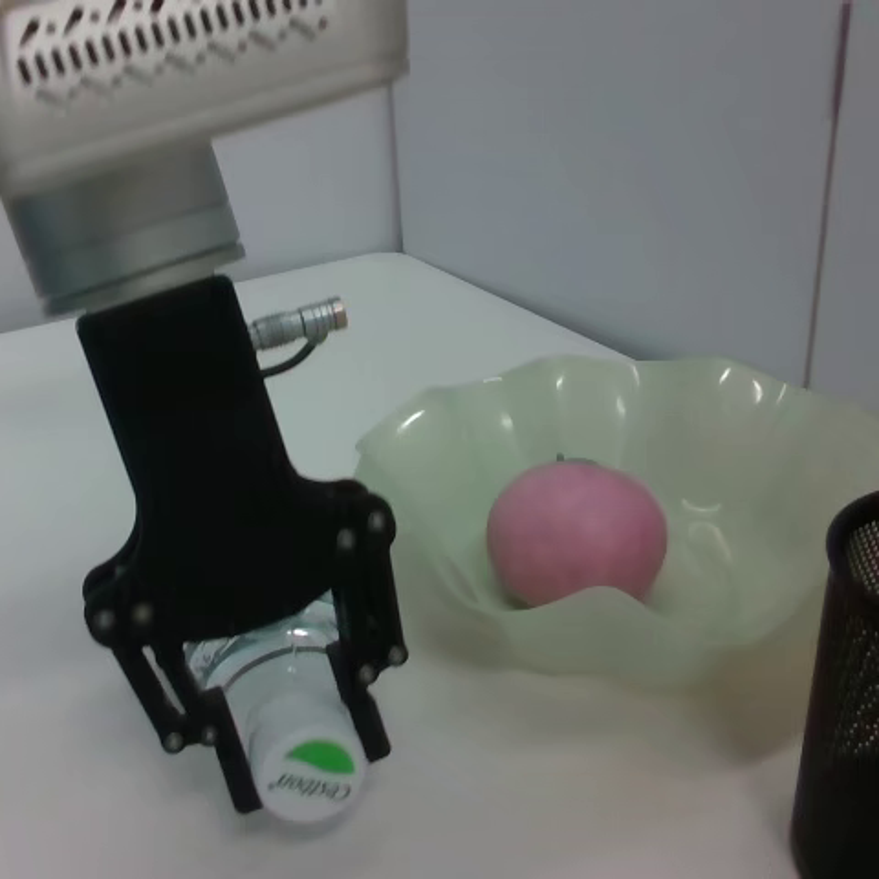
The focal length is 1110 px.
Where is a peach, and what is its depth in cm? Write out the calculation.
Location: (577, 533)
Opposite edges: (487, 538), (668, 526)
Apparent size = √((668 − 487)² + (538 − 526)²) = 181 px
Physical size ≈ 6.8 cm
Depth = focal length × physical size / apparent size = 1110 × 6.8 / 181 = 41.7 cm
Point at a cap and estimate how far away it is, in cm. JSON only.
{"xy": [304, 771], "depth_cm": 32.5}
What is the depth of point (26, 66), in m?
0.219
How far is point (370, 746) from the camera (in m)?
0.345
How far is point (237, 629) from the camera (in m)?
0.302
